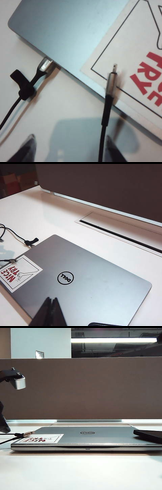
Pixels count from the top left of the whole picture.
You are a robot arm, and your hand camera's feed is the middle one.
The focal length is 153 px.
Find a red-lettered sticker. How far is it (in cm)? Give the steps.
Position in the image: (18, 272)
Opposite edges: (2, 283), (31, 261)
Size in the image = √((31 - 2)² + (283 - 261)²) = 36 px
Real size ≈ 9.0 cm
Distance = focal length · real size / size in the image = 153 · 9.0 / 36 = 38.2 cm
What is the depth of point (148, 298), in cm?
33.5
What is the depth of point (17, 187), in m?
2.941
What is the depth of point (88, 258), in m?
0.418
